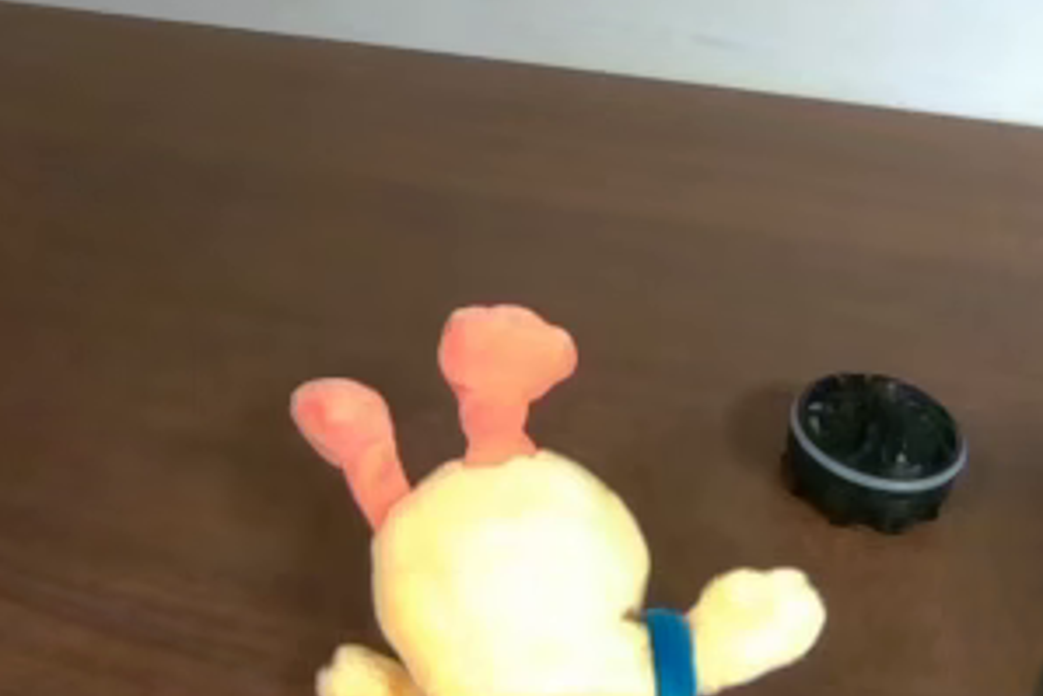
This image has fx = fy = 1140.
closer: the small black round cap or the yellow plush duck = The yellow plush duck.
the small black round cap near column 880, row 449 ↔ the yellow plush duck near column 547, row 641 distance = 6.1 inches.
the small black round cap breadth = 2.0 inches.
